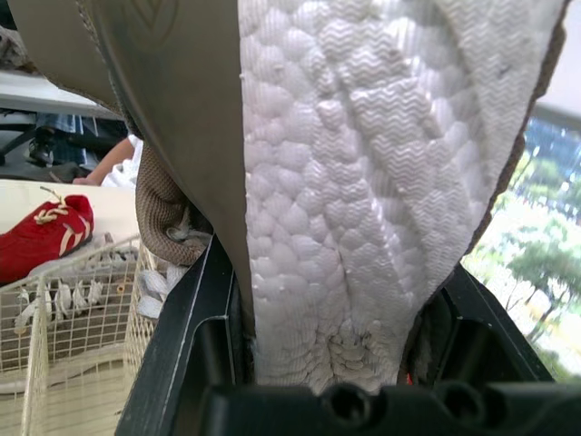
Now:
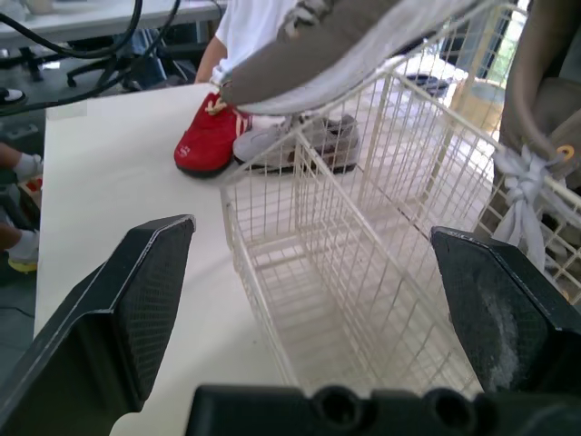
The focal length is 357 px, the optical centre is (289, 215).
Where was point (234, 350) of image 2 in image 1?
out of view
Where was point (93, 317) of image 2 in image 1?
on the gripper
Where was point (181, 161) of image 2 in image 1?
out of view
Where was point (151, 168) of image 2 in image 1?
out of view
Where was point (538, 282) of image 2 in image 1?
on the gripper
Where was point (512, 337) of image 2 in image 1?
on the gripper
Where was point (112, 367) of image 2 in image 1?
on the gripper
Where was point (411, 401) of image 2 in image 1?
on the gripper
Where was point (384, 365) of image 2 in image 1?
out of view
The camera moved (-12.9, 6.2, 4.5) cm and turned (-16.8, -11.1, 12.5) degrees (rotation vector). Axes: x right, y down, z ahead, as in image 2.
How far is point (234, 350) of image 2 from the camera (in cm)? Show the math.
In image 1: out of view, so can't triangulate
Depth ≈ 28.8 cm
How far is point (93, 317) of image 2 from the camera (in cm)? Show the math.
In image 1: it moves with the camera, so can't triangulate
Depth ≈ 5.8 cm
